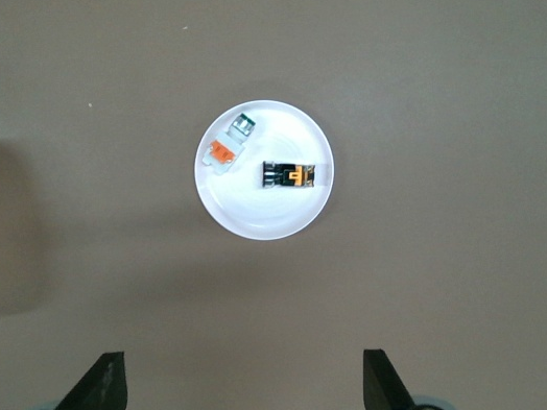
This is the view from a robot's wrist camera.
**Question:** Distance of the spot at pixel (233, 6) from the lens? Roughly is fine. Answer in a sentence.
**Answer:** It's 53 centimeters away.

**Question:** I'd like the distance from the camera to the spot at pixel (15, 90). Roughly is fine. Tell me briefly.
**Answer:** About 56 centimeters.

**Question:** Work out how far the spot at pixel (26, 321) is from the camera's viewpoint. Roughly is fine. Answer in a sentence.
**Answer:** The spot at pixel (26, 321) sits about 60 centimeters away.

